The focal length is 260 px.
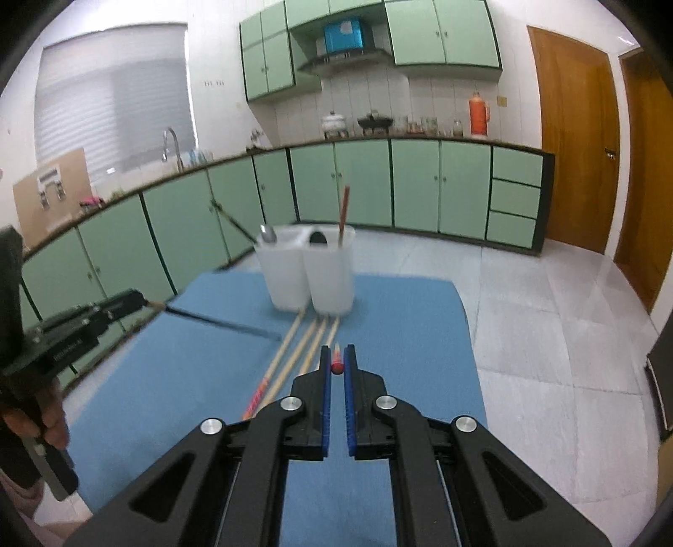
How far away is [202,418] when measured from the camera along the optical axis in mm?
259

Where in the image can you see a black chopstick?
(223, 323)

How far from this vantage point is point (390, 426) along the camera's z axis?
68 millimetres

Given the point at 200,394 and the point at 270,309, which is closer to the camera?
the point at 200,394

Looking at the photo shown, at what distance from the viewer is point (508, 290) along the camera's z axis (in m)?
1.22

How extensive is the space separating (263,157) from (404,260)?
1373 mm

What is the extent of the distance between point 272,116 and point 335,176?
1.31m

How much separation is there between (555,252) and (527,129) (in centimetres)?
105.9

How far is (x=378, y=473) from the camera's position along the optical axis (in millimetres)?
197

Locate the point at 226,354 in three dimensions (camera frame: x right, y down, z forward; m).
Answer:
(-0.167, 0.102, 0.356)

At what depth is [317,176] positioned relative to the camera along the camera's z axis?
6.829 ft

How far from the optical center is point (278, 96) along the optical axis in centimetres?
209.9

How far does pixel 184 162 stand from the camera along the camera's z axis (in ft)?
5.59

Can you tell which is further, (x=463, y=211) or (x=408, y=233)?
(x=408, y=233)

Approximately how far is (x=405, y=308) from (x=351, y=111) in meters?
2.42

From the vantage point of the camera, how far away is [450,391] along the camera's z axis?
0.27 metres

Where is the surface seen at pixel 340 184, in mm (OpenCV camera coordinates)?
(28, -845, 2020)
